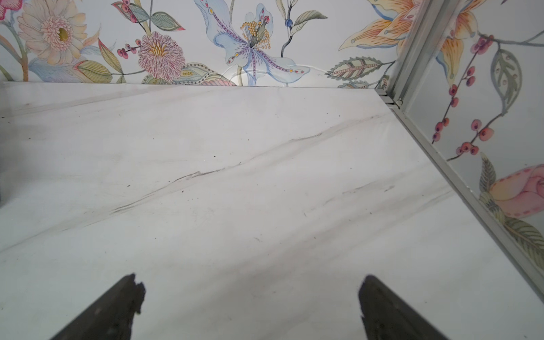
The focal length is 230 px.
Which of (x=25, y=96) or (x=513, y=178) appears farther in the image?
(x=25, y=96)

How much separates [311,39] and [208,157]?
0.980 ft

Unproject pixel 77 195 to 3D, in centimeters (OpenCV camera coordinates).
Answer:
(-20.7, 2.5, 22.0)

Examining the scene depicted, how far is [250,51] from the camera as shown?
1.408ft

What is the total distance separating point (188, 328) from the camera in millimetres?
159

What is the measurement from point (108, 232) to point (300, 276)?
0.176 m

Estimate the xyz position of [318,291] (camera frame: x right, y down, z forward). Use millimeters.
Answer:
(34, 87, 187)

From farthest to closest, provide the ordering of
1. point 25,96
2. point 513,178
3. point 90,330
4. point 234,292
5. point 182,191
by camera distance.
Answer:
1. point 25,96
2. point 513,178
3. point 182,191
4. point 234,292
5. point 90,330

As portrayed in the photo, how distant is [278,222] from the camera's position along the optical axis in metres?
0.225

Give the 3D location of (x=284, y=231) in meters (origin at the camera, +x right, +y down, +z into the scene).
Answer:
(0.010, 0.053, 0.219)

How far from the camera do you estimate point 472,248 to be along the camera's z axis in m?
0.226

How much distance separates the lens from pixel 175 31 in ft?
1.290

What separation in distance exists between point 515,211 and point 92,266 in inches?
17.16

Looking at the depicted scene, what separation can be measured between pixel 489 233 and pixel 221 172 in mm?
267

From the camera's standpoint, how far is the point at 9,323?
14.5cm

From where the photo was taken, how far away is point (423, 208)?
0.828 feet

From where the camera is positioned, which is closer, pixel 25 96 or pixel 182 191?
pixel 182 191

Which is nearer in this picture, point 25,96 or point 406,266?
point 406,266

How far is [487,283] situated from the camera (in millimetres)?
207

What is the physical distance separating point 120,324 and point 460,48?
485mm

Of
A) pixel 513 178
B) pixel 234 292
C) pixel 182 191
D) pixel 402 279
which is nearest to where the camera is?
pixel 234 292

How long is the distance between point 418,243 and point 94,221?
30.1 centimetres

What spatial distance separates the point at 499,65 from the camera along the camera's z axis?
308 millimetres
